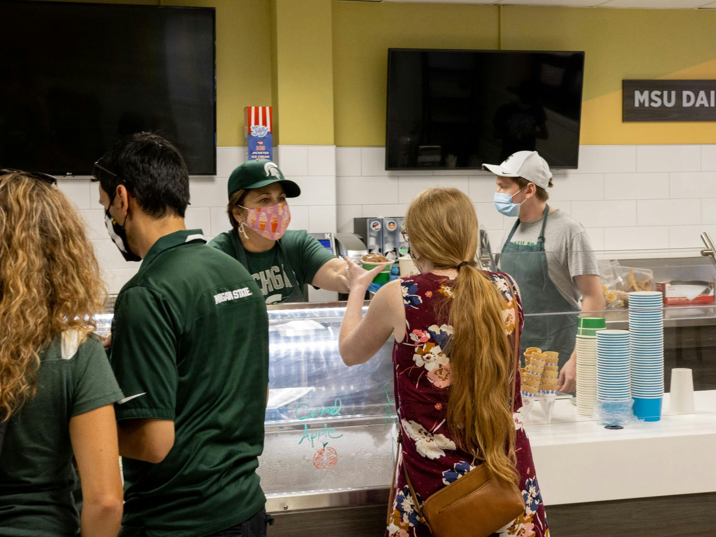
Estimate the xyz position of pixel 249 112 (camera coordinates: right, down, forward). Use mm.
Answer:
(-696, -1000, 4662)

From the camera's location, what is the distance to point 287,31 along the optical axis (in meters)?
4.65

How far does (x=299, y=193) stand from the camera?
2450mm

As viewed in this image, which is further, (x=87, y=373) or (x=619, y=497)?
(x=619, y=497)

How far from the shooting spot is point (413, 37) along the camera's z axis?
5.09m

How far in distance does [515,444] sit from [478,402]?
0.20 meters

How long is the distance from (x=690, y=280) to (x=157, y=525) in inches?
77.3

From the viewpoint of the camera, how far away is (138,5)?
4.50m

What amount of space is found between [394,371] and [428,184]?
364cm

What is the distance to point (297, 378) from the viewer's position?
91.2 inches

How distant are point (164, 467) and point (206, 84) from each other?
3.76 metres

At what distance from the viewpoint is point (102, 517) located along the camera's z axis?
1147 millimetres

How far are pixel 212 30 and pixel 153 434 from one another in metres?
3.88

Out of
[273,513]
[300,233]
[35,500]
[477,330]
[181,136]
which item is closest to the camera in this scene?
[35,500]

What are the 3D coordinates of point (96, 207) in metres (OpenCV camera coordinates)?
(-1.68, -0.39, 4.68)

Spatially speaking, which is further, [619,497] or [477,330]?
[619,497]

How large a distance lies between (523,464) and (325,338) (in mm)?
840

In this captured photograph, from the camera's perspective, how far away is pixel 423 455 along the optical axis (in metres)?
1.63

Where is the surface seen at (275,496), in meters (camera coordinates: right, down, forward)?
(-0.23, 0.64, 2.06)

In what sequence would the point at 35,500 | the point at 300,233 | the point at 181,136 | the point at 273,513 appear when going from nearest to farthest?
the point at 35,500, the point at 273,513, the point at 300,233, the point at 181,136

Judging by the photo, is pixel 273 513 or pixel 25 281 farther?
pixel 273 513

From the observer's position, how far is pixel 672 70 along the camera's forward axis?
5.43m

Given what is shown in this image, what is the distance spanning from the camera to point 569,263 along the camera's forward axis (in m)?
2.50
